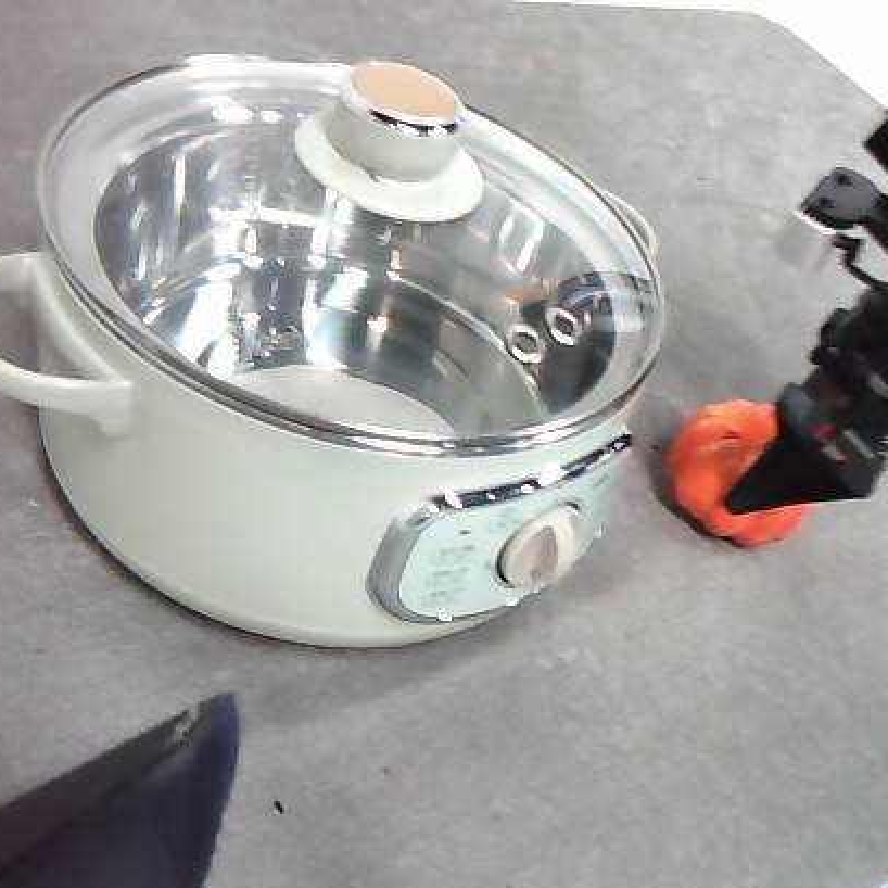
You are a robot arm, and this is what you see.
Operator: Which side of the frame should the arm head for if it wants to avoid the orange pumpkin: right or left?
Robot: left
Operator: To get rid of the orange pumpkin with a single half-width crop, which side should I cut away, left or right?
Robot: right
Operator: If some code reports x(the knob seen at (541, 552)) > x(the lid) for this photo, which way across the image, right or left, does its x-axis run?
Robot: right
Operator: Two boxes are each made to snugly fit one item, the knob or the lid. Which box is made for the knob, the smaller box or the bigger box?
Robot: the smaller box
Operator: True or false: the lid is not larger than the knob in real life?
Robot: false
Operator: For a viewer looking at a mirror reflection of this photo, which item sits on the left-hand side, the knob or the lid?
Robot: the knob
